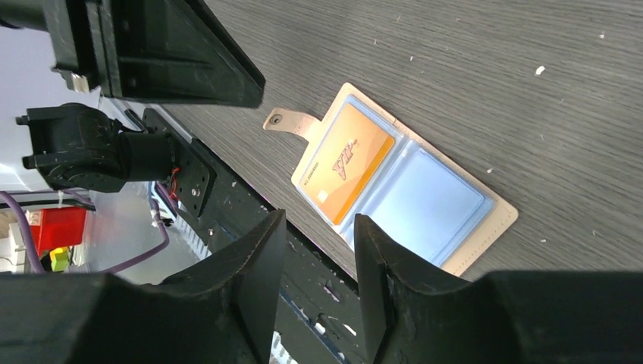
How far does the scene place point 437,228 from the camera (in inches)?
8.54

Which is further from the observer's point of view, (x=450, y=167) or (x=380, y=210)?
(x=380, y=210)

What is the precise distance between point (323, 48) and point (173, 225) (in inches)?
12.82

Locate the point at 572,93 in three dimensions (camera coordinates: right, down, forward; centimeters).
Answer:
(13.4, -4.8, 17.5)

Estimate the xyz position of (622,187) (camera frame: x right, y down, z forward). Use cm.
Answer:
(15.1, 0.2, 16.3)

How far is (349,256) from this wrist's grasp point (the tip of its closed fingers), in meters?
0.13

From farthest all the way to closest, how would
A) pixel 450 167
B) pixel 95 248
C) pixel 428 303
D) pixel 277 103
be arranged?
pixel 95 248, pixel 277 103, pixel 450 167, pixel 428 303

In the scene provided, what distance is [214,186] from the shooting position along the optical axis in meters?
0.39

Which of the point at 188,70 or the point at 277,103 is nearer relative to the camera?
the point at 188,70

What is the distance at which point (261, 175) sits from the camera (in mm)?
338

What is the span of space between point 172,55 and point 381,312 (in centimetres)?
17.6

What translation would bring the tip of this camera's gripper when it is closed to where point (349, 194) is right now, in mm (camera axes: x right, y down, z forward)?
(24, -8, 109)

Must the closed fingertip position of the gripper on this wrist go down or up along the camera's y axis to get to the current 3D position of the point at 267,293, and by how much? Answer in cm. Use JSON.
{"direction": "down", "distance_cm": 1.8}

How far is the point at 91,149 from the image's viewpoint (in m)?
0.34

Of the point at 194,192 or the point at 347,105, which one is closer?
the point at 347,105

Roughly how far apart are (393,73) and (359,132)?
5.0 centimetres

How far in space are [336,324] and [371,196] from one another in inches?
4.77

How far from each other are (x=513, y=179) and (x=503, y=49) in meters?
0.08

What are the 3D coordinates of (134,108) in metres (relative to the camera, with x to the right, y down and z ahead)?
(-0.307, -0.121, 0.529)

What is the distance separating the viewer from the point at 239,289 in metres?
0.07

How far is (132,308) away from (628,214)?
21.5 cm

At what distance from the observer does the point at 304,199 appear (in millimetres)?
302

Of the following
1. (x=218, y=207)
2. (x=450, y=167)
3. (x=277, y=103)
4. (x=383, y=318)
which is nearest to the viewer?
(x=383, y=318)

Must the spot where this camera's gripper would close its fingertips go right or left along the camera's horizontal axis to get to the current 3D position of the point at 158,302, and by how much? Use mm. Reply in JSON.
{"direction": "left", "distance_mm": 19}

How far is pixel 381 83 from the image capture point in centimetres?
24.7

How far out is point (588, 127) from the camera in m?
0.17

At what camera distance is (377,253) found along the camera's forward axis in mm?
94
